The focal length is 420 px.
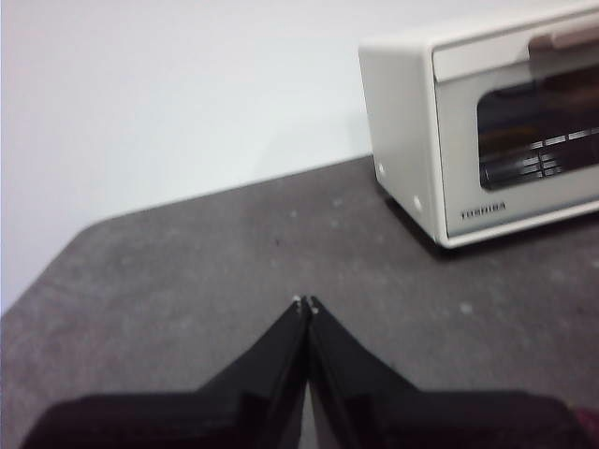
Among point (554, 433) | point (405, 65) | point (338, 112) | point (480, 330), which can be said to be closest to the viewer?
point (554, 433)

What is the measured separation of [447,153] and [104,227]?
600mm

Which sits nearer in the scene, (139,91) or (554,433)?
(554,433)

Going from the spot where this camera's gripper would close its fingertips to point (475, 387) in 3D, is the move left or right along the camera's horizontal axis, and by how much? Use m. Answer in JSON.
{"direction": "right", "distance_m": 0.110}

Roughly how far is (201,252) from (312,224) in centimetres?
14.9

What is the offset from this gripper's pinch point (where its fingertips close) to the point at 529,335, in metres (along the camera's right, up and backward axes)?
(0.161, -0.051, -0.188)

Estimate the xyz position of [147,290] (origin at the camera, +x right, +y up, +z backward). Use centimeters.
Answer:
(-18.5, -7.6, -49.5)

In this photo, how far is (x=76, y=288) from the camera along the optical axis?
537 millimetres

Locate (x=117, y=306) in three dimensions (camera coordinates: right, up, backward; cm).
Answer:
(-21.0, -9.1, -47.5)

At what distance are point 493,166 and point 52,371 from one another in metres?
0.436

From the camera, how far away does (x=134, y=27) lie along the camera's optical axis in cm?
65.9

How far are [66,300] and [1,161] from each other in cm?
34.2

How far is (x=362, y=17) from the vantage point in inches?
27.68

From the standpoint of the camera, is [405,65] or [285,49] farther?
[285,49]

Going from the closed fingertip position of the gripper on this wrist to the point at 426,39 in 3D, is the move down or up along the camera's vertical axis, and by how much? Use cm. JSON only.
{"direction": "up", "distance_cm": 17.0}

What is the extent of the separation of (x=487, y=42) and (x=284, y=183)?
0.463 meters

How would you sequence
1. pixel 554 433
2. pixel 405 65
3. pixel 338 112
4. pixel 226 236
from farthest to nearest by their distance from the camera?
pixel 338 112 > pixel 226 236 > pixel 405 65 > pixel 554 433

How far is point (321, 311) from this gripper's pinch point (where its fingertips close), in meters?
0.008

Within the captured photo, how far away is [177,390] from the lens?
13.24 inches

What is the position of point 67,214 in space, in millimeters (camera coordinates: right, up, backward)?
(-418, 18, -748)

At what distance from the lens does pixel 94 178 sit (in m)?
0.733

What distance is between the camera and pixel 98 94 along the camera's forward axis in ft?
2.248

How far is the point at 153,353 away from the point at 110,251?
0.295 meters

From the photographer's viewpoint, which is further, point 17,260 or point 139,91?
point 17,260

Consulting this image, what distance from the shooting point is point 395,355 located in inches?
12.59

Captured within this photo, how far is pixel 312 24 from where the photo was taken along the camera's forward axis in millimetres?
695

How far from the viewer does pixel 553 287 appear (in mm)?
350
